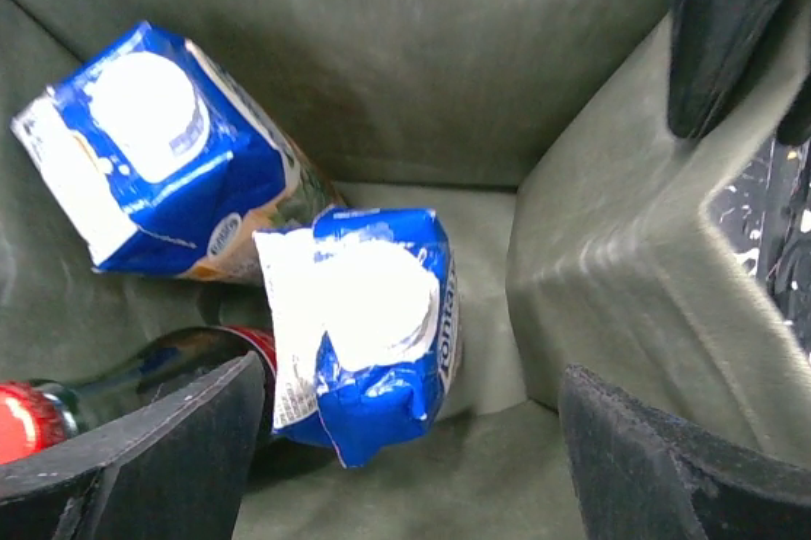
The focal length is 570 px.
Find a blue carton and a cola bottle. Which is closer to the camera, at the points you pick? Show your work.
Blue carton: at (374, 323), depth ≈ 16.0 cm
Cola bottle: at (163, 367), depth ≈ 20.4 cm
Comparison: 16.0 < 20.4
Closer: blue carton
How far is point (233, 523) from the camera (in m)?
0.129
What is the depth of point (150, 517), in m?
0.089
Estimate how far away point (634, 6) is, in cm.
17.5
